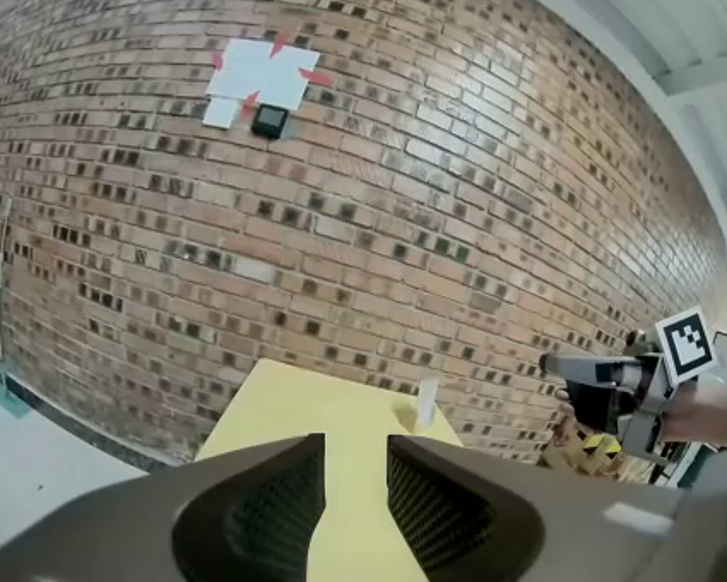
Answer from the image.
Looking through the camera, the point at <135, 247> is about 66.3 cm away.
From the look of it, the point at <233, 403> is 50.0 cm from the camera.
Ranking the point at <560, 320> and the point at <260, 225> by depth, the farther comes out as the point at <560, 320>.
